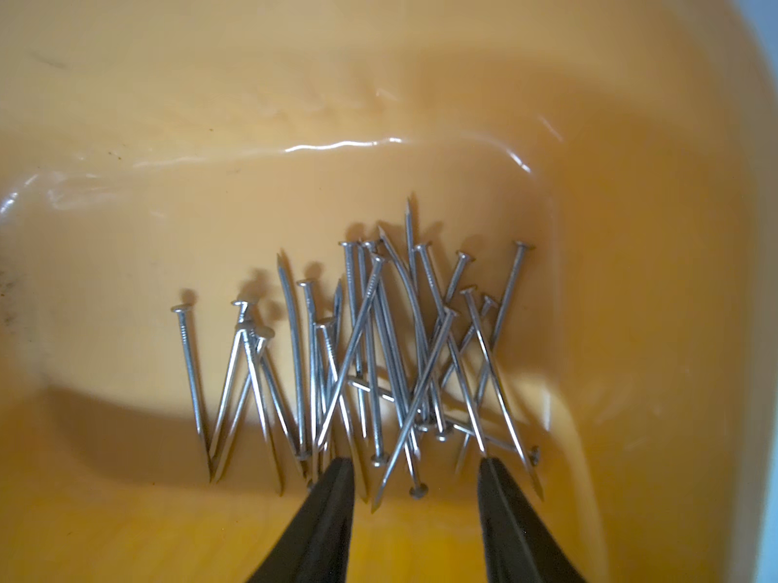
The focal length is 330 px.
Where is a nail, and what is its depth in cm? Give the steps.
Pixel: (469, 290)
Edges: (466, 288), (535, 491)
Size in the image = √((535 − 466)² + (491 − 288)²) = 214 px
Actual size ≈ 7.4 cm
Distance from the camera = focal length × actual size ÷ size in the image = 330 × 7.4 ÷ 214 = 11.4 cm
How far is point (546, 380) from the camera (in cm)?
11.5
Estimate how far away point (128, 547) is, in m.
0.127
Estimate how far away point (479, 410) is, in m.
0.119
